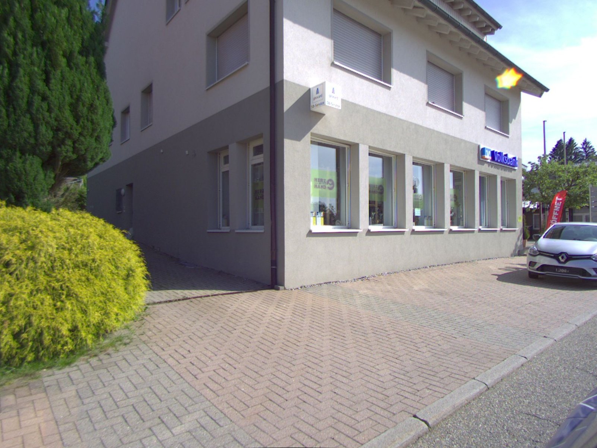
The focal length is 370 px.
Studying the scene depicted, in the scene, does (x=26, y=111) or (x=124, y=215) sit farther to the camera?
(x=124, y=215)

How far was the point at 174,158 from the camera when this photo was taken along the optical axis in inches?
438

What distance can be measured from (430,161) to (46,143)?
9.86 metres

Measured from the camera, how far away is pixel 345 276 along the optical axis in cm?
823

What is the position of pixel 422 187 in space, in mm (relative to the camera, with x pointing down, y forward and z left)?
(-1094, 11514, -3833)

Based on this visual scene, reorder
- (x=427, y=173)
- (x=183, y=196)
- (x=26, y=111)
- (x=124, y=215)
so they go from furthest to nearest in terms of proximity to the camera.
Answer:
1. (x=124, y=215)
2. (x=427, y=173)
3. (x=183, y=196)
4. (x=26, y=111)

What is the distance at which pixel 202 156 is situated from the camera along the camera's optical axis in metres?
9.74

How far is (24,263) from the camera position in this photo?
3568mm

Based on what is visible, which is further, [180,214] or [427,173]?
[427,173]

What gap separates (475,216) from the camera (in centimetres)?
1269

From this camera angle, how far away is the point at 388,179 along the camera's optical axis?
33.9ft

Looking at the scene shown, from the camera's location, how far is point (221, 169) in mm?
9751

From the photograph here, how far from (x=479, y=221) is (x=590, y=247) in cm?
573

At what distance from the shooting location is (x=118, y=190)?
15.5 meters

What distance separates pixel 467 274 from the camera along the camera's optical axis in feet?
31.2

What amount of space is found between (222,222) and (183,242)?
178cm

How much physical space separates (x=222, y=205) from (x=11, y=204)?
516cm

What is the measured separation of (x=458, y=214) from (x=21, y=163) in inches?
495

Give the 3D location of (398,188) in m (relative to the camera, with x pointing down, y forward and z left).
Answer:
(-0.92, 10.09, -2.71)

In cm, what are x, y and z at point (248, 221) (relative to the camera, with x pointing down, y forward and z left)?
(-6, 866, 118)

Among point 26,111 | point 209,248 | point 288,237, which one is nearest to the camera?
point 26,111

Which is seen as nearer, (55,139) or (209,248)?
(55,139)

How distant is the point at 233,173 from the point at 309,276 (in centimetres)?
299
